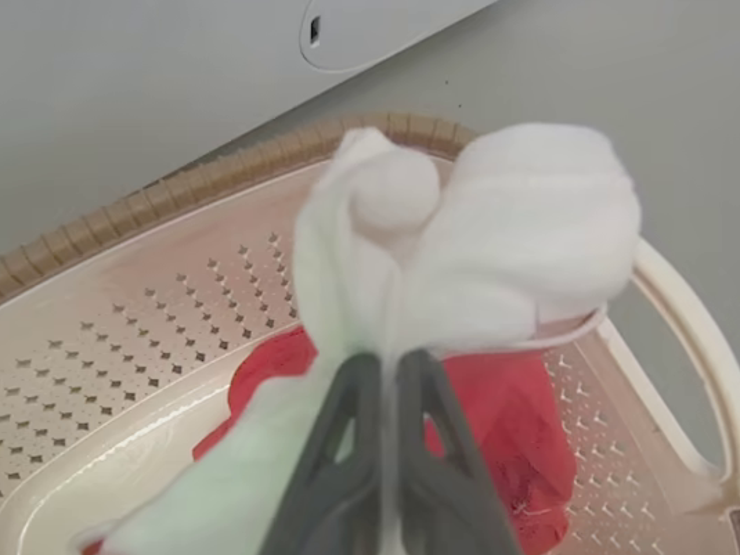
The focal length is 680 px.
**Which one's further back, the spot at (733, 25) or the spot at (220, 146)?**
spot at (733, 25)

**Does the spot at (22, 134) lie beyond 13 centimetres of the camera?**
Yes

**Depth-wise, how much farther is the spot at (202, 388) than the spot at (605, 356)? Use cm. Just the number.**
8.3

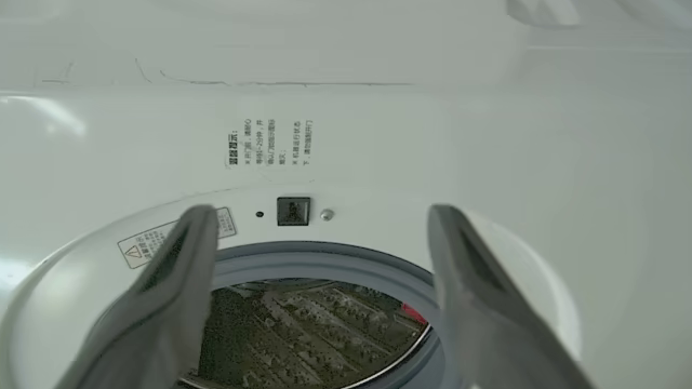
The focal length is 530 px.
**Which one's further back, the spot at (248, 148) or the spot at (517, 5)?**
spot at (517, 5)

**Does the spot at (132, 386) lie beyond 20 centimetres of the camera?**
No

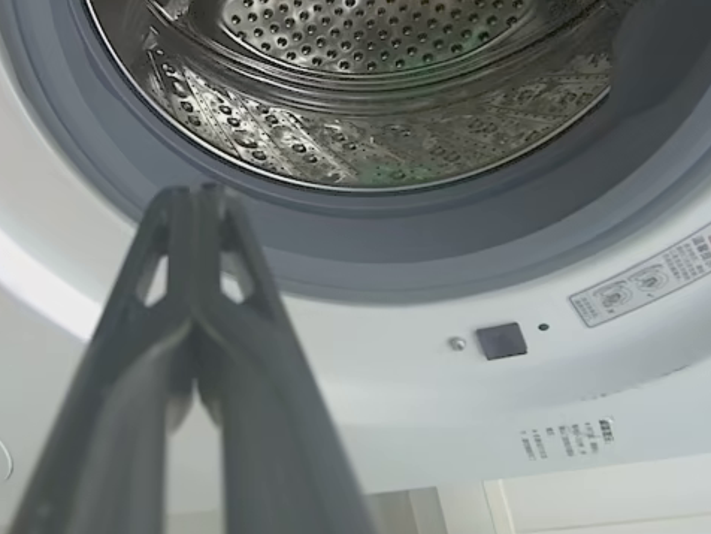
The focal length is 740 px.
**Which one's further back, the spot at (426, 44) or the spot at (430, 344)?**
spot at (426, 44)

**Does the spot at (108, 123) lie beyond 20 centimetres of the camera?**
Yes

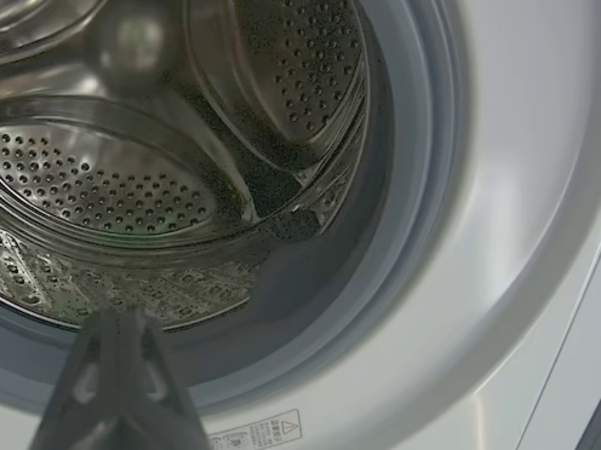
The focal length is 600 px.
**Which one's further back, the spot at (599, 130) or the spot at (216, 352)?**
spot at (216, 352)

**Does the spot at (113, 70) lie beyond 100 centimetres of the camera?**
No

